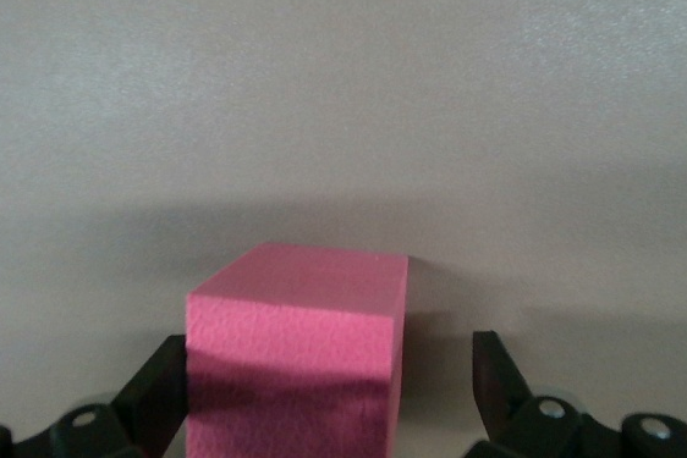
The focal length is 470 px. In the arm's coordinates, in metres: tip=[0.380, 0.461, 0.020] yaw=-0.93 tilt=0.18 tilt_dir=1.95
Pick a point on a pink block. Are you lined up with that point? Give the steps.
Pink block: pixel (296, 326)
Going straight down, the gripper lands at: (334, 338)
Gap right in the picture ≈ -0.001 m
Gap up in the picture ≈ 0.020 m
Picture right, in the arm's axes = (cos(yaw), sin(yaw)) = (cos(-0.93), sin(-0.93)) = (0.598, -0.802)
Picture up, in the arm's axes = (-sin(yaw), cos(yaw)) = (0.802, 0.598)
Move = gap right × picture right + gap up × picture up = -0.001 × (0.598, -0.802) + 0.020 × (0.802, 0.598) = (0.015, 0.013) m
New position = tip + move = (0.380, 0.461) + (0.015, 0.013) = (0.395, 0.474) m
Length of the move = √(0.015² + 0.013²) = 0.01985 m
Lined up (within 0.02 m)? 0.01985 < 0.02, so yes
